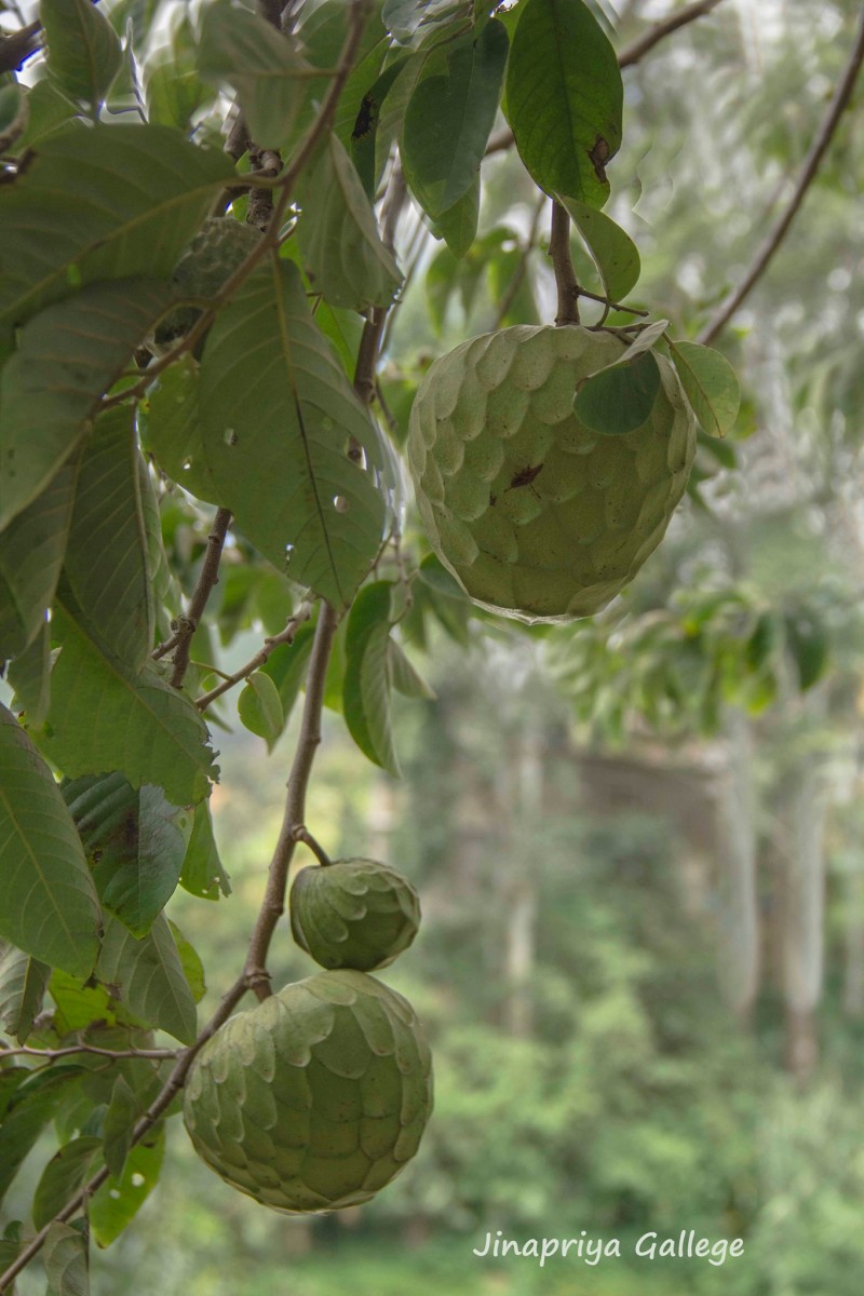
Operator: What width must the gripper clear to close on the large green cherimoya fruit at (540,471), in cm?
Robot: 11.7 centimetres
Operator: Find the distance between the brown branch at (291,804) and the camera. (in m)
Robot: 0.856 metres
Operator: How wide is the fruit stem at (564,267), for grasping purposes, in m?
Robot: 0.008 metres
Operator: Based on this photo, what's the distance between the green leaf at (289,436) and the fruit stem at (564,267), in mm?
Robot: 160 millimetres
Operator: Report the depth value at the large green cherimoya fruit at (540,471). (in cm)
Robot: 69.6 centimetres
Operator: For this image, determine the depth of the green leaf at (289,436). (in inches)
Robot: 25.0 inches
